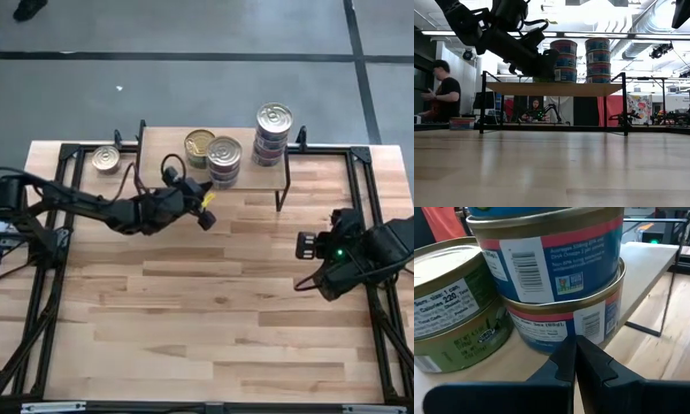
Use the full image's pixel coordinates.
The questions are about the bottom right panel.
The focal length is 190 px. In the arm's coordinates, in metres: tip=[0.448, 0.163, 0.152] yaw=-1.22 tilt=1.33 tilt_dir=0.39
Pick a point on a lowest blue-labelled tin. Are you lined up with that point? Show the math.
Lowest blue-labelled tin: pixel (570, 324)
Where the gripper would land if lowered vertically: (576, 344)
Error right in the image ≈ -0.002 m
Error up in the image ≈ 0.003 m
Image right, in the arm's axes = (cos(yaw), sin(yaw)) = (cos(-1.22), sin(-1.22)) = (0.344, -0.939)
Image up, in the arm's axes = (-sin(yaw), cos(yaw)) = (0.939, 0.344)
Move = error right × image right + error up × image up = -0.002 × (0.344, -0.939) + 0.003 × (0.939, 0.344) = (0.002, 0.003) m
Goal = tip + move = (0.448, 0.163) + (0.002, 0.003) = (0.450, 0.166) m
Distance to move = √(0.002² + 0.003²) = 0.004 m
Lined up (within 0.02 m)? 0.004 < 0.02, so yes
